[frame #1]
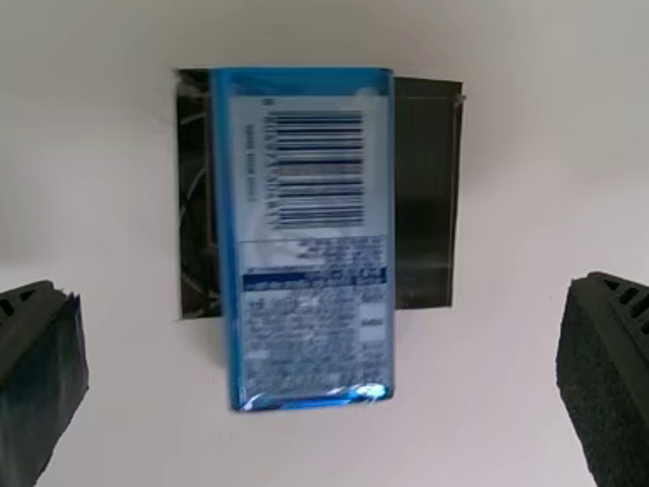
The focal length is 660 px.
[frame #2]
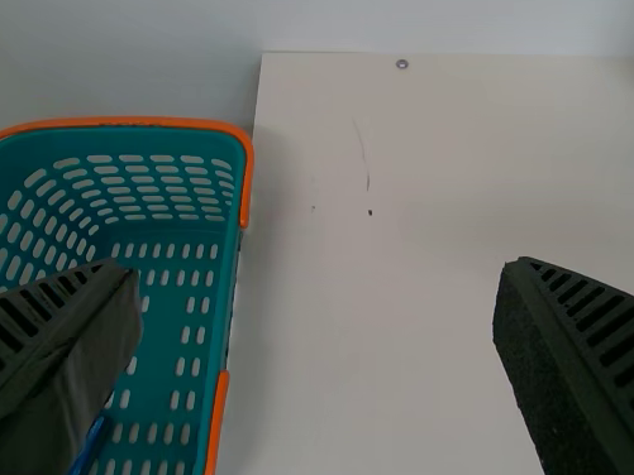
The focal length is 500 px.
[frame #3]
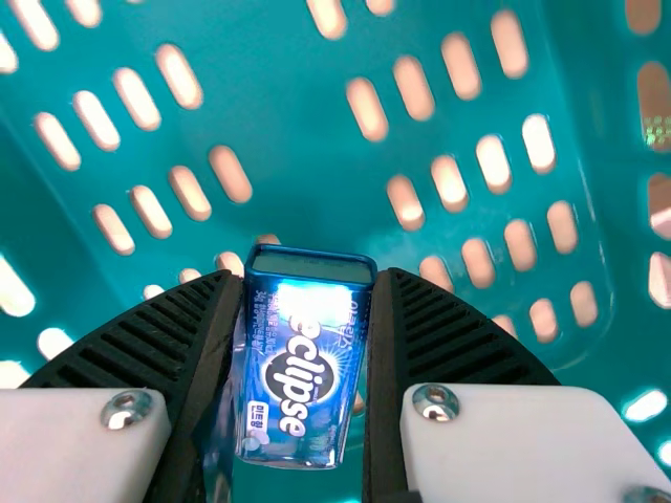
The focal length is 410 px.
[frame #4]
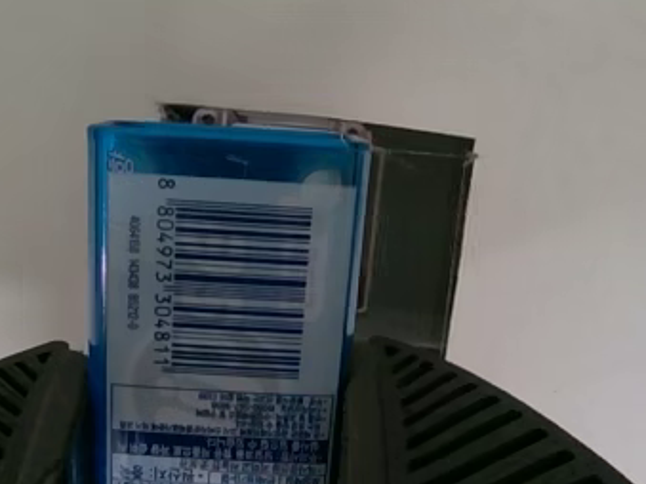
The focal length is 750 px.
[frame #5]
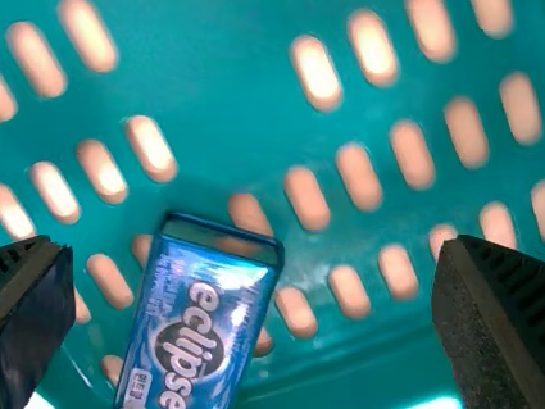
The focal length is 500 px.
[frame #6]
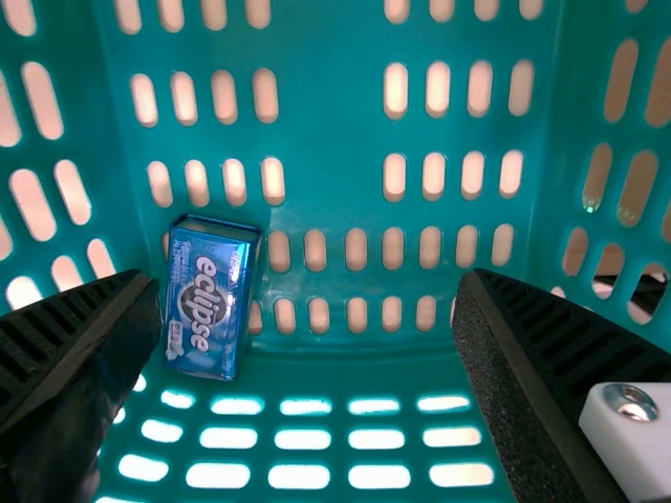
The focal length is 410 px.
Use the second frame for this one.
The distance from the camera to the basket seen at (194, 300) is 61.1 cm.
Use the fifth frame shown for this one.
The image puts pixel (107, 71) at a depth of 15.0 cm.
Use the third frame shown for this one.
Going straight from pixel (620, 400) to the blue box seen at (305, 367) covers 12.8 cm.
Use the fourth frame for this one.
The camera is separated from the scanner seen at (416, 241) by 16.9 cm.
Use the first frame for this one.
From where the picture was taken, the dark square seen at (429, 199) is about 16.6 cm away.
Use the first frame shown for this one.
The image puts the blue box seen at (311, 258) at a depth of 14.3 cm.
